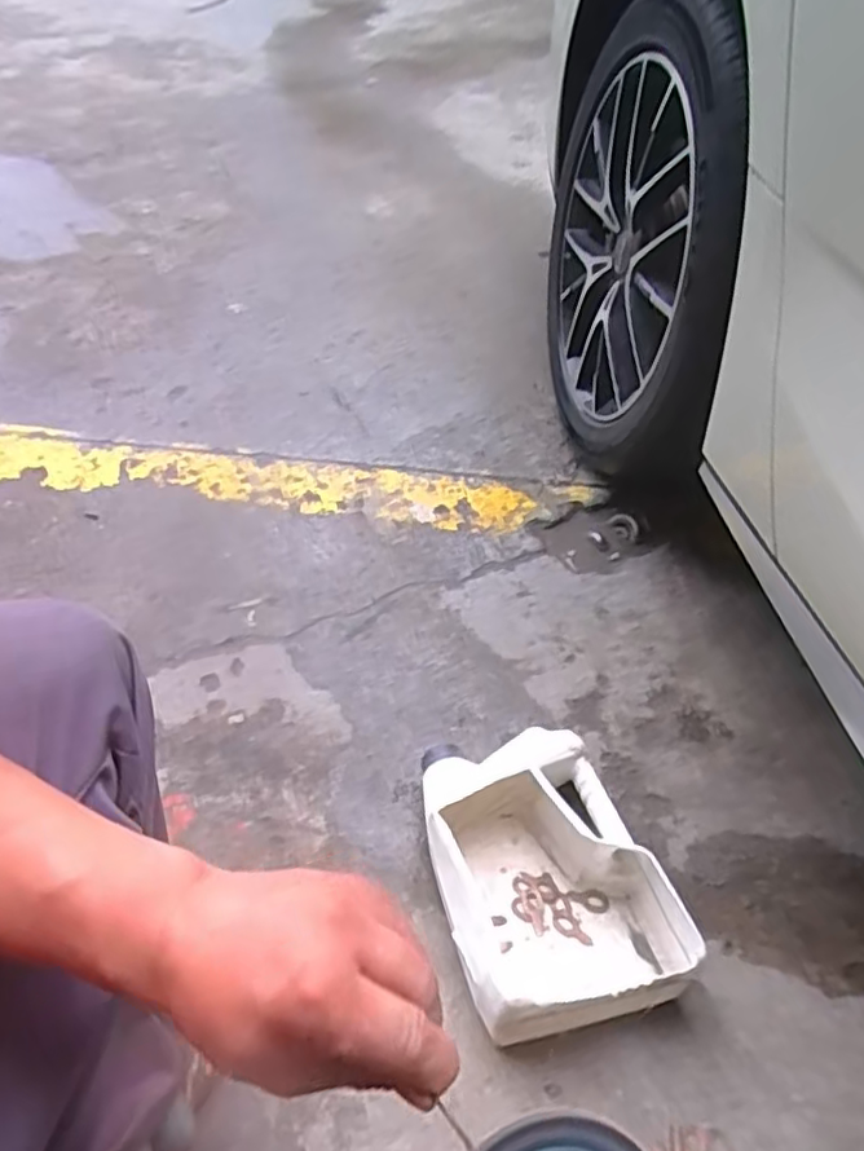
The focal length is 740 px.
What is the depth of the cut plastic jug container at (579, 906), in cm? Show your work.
Edge pixels: (523, 731), (608, 1020)
True size ≈ 31.1 cm
Size in the image = √((608 − 523)² + (1020 − 731)²) = 301 px
Depth = focal length × true size ÷ size in the image = 740 × 31.1 ÷ 301 = 76.5 cm
